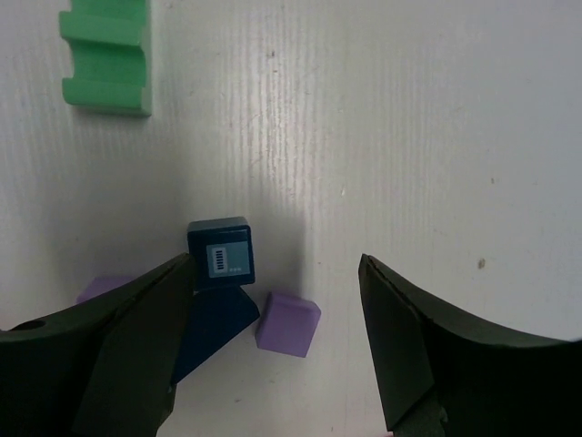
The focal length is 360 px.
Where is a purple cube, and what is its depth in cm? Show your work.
Pixel: (285, 331)
Edges: (279, 351), (297, 298)
Apparent size = sqrt((297 - 279)^2 + (351 - 298)^2) = 56 px
True size: about 3.1 cm
Distance = focal length * true size / apparent size = 360 * 3.1 / 56 = 19.9 cm
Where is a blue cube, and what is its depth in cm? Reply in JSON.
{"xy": [219, 243], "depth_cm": 16.7}
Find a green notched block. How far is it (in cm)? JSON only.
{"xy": [107, 35], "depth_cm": 14.3}
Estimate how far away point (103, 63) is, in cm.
15.0
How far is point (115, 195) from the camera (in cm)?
18.0
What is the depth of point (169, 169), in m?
0.184
